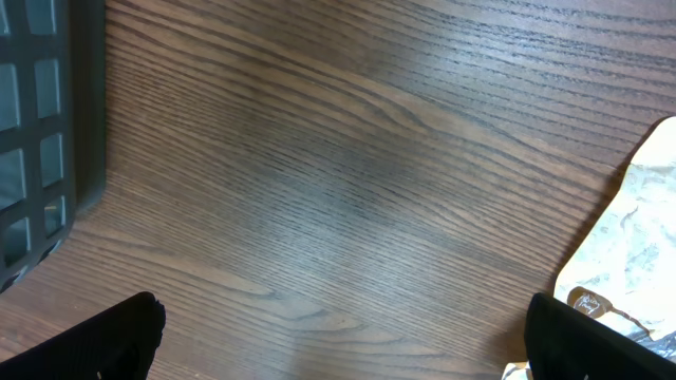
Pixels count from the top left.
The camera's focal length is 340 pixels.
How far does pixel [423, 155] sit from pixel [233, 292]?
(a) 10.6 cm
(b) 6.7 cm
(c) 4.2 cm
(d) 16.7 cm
(d)
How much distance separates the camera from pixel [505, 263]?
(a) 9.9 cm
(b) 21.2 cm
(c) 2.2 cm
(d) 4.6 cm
(b)
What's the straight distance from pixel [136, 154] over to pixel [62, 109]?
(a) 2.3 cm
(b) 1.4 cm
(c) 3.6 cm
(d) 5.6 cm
(d)
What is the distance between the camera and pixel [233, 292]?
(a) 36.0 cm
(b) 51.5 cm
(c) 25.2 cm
(c)
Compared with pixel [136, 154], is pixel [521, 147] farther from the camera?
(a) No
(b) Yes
(a)
